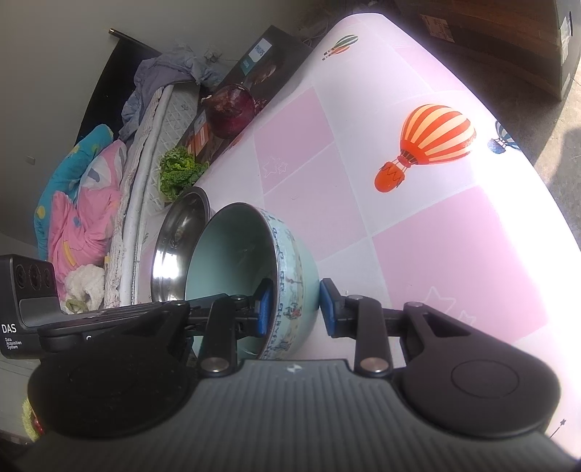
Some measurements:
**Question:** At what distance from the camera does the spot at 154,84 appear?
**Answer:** ~113.8 cm

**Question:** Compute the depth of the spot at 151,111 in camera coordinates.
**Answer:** ~103.6 cm

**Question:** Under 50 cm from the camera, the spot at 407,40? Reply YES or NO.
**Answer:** YES

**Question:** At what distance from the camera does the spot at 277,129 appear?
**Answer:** ~30.6 cm

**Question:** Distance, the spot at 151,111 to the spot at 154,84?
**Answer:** ~24.3 cm

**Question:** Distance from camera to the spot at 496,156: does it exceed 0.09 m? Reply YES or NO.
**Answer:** YES

